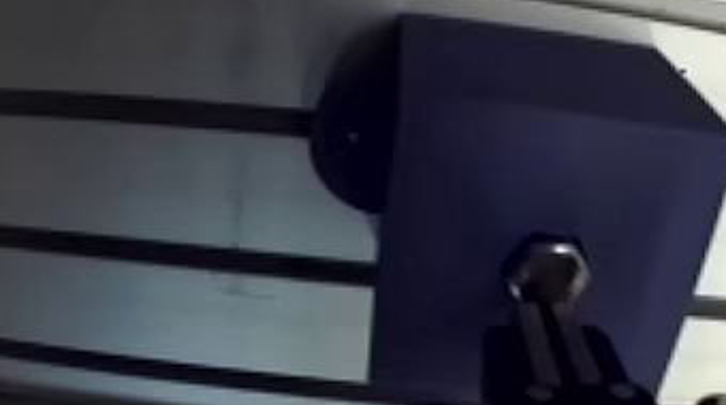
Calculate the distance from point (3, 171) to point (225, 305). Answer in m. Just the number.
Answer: 0.089
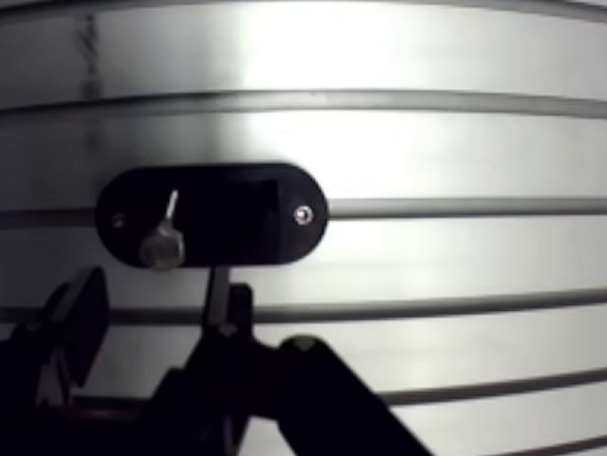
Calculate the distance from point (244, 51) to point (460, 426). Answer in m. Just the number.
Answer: 0.223
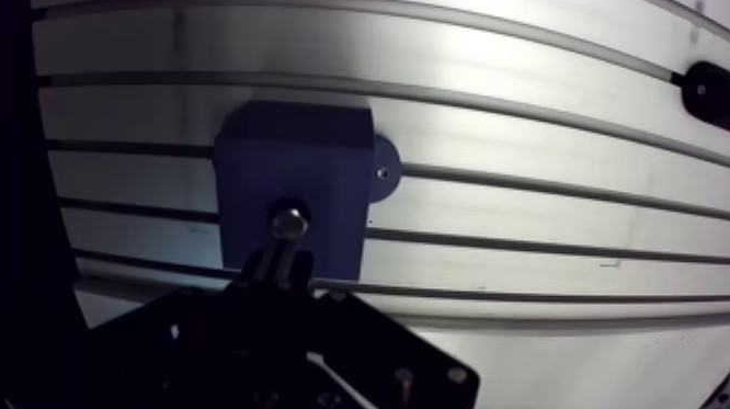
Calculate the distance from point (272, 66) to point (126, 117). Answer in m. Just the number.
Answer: 0.109
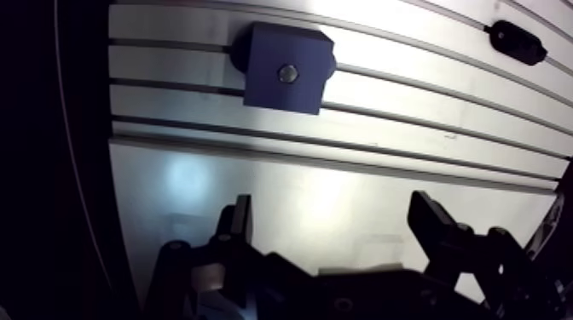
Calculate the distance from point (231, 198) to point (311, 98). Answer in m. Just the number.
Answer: 0.198
